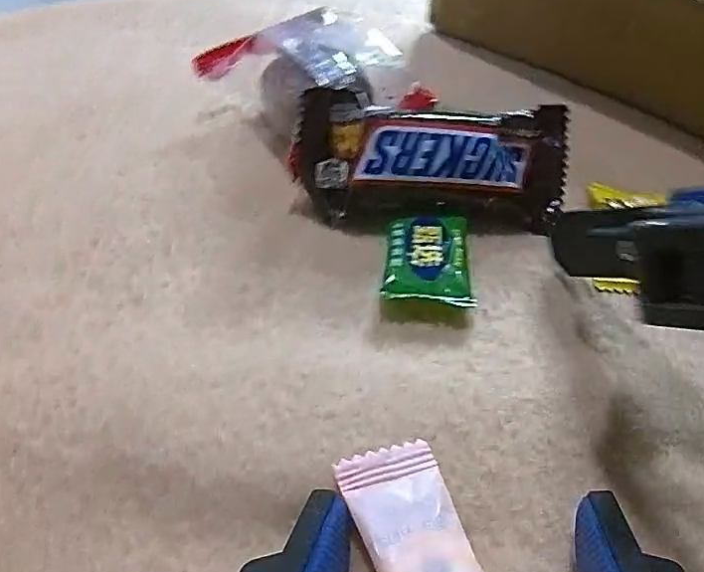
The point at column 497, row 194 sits 17.8 centimetres from the camera.
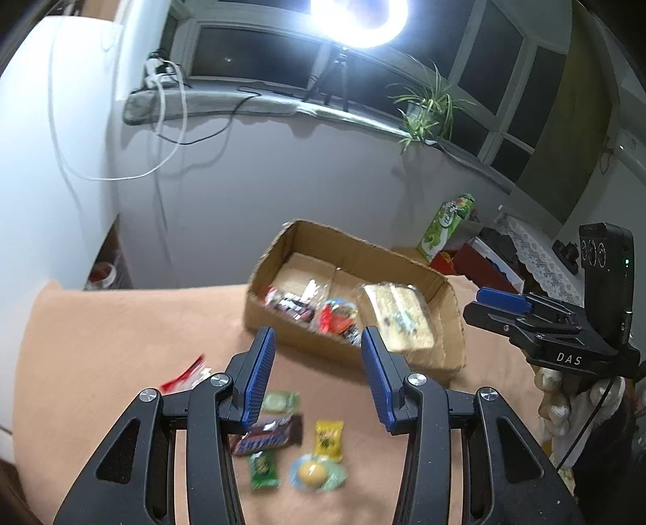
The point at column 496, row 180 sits 86.8 centimetres from the camera.
